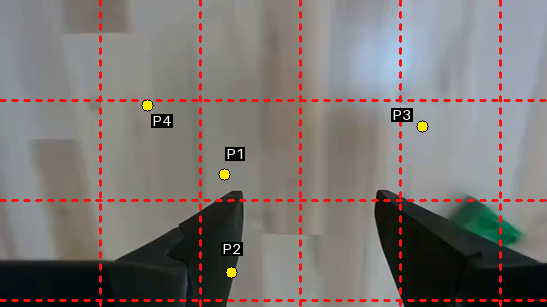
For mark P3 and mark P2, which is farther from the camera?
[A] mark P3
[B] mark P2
[A] mark P3
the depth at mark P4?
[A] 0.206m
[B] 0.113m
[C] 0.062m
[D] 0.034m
[A] 0.206m
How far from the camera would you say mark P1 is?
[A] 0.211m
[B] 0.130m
[A] 0.211m
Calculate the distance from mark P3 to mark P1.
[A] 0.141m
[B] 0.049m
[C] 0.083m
[A] 0.141m
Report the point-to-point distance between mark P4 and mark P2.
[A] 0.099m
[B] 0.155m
[B] 0.155m
